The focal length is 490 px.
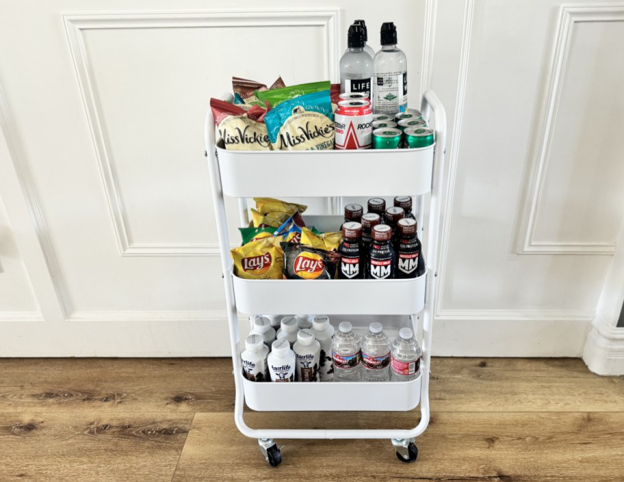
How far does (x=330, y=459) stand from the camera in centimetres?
128

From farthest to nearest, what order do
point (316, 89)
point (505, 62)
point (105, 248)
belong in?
point (105, 248)
point (505, 62)
point (316, 89)

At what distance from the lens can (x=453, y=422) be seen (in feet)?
4.51

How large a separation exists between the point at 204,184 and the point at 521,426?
1124 mm

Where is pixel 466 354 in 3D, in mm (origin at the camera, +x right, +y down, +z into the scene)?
(511, 376, 1617)

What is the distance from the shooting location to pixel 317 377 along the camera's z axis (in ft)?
3.97

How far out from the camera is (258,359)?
3.77ft

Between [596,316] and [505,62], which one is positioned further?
[596,316]

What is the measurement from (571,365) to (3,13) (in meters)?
1.91

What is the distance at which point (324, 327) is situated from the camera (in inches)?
47.3

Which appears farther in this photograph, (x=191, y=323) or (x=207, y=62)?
(x=191, y=323)

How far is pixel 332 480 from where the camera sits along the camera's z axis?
1222 mm

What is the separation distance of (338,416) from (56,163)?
3.56 ft

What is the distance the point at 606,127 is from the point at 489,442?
897 mm

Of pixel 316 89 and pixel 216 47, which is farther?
pixel 216 47

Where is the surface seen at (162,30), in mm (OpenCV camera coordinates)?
(-374, -528, 1222)

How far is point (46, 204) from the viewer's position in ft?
4.76

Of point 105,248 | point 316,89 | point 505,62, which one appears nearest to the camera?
point 316,89

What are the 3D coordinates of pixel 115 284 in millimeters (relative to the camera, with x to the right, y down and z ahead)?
(-633, 141, 1571)

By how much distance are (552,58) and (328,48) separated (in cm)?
56

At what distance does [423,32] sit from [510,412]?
3.51 feet

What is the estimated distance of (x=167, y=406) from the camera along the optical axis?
1463mm

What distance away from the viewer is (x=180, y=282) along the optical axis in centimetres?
156
